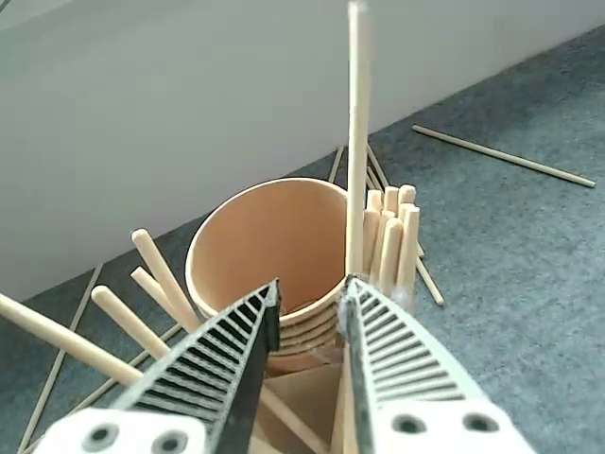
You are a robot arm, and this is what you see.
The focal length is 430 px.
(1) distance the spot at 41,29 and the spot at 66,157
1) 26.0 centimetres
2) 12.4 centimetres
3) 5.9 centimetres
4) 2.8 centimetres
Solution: 2
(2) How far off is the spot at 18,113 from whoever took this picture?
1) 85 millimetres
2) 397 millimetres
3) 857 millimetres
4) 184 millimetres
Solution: 2
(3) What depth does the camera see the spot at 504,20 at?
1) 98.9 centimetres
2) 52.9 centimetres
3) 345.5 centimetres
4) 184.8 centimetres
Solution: 2
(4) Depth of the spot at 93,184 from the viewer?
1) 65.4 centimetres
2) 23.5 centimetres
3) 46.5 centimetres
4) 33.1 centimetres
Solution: 3
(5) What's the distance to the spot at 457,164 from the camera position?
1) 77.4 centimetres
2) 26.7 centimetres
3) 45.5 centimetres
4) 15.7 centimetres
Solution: 3
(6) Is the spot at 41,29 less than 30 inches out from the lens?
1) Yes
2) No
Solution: 1
